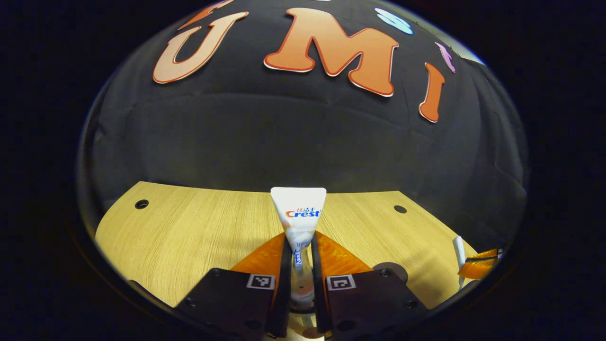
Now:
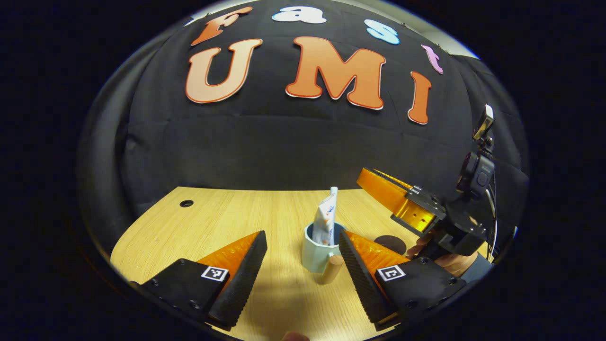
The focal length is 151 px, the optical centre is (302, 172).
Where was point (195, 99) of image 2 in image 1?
[159, 79]
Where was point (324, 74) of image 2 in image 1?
[319, 45]
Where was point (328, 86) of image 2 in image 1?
[323, 59]
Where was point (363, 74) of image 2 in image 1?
[371, 52]
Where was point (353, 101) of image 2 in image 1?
[356, 81]
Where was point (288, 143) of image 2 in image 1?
[262, 131]
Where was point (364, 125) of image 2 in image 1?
[367, 114]
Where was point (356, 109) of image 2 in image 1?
[359, 92]
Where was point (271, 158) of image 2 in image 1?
[239, 151]
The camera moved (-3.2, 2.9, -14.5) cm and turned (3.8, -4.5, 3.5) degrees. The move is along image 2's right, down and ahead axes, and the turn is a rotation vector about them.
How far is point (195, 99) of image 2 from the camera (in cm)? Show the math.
Same point in image 1: (159, 79)
Lens distortion: too large to triangulate
Depth ≈ 39.5 cm
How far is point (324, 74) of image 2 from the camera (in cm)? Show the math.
Same point in image 1: (319, 45)
Lens distortion: too large to triangulate
Depth ≈ 42.1 cm
